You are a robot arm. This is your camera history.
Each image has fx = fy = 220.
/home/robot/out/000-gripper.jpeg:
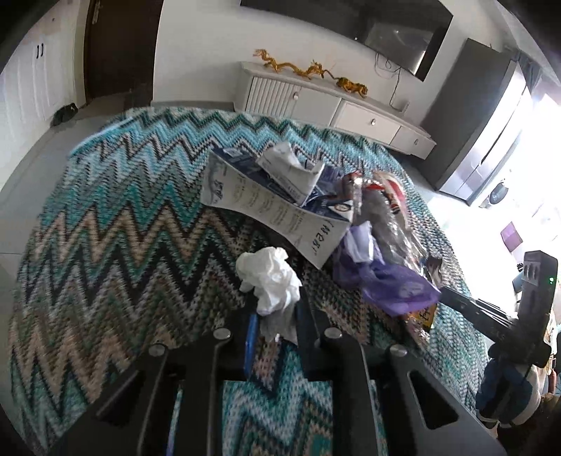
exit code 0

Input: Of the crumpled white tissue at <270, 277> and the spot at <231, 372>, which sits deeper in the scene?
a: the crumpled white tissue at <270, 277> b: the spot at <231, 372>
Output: a
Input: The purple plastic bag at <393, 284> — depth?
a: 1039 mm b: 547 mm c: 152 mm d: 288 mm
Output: c
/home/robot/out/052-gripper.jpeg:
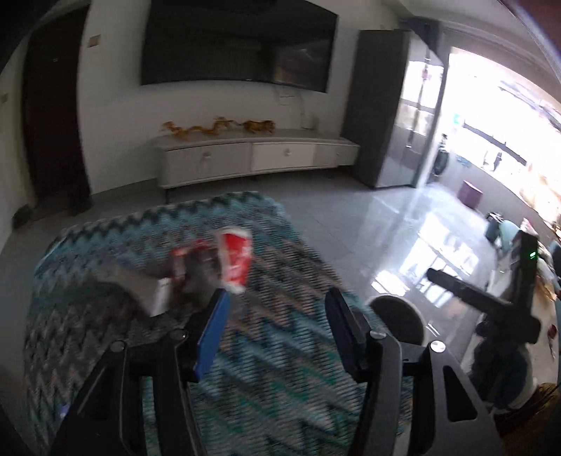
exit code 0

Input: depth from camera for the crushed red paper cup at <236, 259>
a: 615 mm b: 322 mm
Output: b
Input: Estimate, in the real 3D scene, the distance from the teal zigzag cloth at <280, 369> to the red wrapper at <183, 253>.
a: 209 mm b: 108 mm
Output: a
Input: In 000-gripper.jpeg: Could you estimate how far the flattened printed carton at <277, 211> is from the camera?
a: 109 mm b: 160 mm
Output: b
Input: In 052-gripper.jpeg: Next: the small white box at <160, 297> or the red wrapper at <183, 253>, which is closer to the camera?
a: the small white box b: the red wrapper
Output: a
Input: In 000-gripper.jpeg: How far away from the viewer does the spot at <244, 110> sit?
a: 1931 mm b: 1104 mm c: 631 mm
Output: b
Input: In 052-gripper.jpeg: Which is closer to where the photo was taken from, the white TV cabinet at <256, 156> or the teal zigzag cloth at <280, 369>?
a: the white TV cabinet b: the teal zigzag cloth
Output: b
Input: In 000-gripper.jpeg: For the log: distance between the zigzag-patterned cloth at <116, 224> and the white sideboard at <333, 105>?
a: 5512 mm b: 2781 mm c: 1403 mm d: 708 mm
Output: c
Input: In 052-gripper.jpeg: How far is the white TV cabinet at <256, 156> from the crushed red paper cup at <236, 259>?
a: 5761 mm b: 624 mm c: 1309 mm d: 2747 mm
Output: c
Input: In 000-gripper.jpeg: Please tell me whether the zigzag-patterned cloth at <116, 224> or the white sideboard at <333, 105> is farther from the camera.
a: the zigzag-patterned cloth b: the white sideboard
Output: b
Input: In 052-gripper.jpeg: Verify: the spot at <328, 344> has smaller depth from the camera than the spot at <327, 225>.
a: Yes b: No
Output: a
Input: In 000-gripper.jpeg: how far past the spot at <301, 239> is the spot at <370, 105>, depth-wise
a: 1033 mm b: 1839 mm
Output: a
